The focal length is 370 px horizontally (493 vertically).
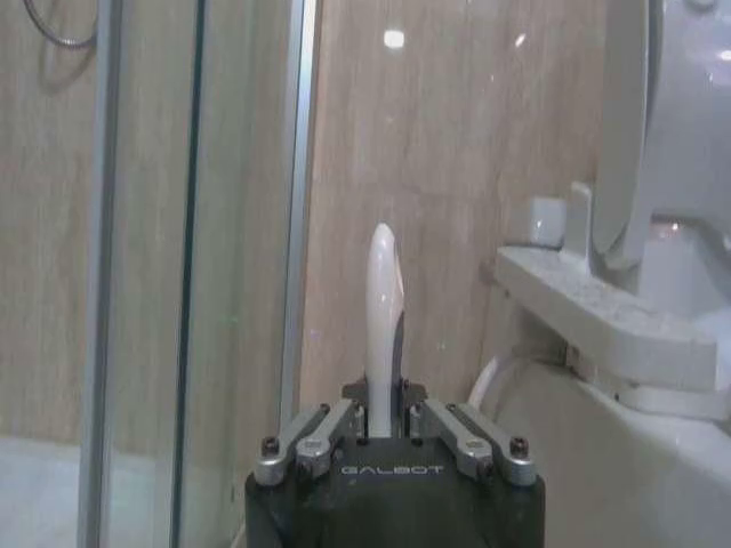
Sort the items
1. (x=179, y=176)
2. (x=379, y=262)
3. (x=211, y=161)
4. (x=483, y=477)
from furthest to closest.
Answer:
(x=211, y=161) → (x=179, y=176) → (x=379, y=262) → (x=483, y=477)

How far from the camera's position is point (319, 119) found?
2.286ft

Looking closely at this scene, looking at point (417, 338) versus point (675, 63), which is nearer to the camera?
point (675, 63)

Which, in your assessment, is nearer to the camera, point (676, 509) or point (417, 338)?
point (676, 509)

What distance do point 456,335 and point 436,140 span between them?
268mm

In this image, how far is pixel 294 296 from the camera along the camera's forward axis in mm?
676

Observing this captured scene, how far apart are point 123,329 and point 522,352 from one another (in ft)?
1.485

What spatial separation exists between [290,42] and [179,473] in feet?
1.813

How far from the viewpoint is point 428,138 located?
0.683 meters

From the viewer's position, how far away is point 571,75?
2.233 ft

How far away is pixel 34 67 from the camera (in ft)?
2.344

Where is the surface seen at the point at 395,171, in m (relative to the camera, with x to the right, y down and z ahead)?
(0.052, -0.152, 0.682)

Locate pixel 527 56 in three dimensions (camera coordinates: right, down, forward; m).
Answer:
(0.298, -0.315, 0.685)

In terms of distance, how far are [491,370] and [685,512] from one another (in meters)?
0.233

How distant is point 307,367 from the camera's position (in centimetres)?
66.9

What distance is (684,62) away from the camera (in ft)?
1.126

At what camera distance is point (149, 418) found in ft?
1.114

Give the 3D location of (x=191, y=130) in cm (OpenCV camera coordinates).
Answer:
(-16.7, -10.8, 35.2)

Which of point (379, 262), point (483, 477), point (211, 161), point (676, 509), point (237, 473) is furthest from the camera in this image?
point (237, 473)

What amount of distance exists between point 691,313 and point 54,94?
1.035 meters

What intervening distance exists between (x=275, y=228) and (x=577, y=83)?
0.586 metres

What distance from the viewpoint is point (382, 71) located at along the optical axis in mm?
694

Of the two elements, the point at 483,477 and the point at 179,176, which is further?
the point at 179,176
